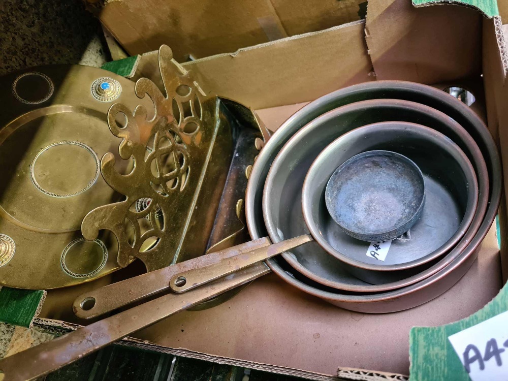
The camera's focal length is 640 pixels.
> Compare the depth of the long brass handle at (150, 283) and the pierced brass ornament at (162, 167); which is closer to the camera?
long brass handle
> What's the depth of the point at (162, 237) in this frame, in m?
0.587
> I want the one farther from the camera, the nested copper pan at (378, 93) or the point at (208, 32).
point at (208, 32)
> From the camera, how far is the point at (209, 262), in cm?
52.5
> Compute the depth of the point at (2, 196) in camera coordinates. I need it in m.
0.594
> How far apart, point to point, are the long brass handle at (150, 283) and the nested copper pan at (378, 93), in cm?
26.8
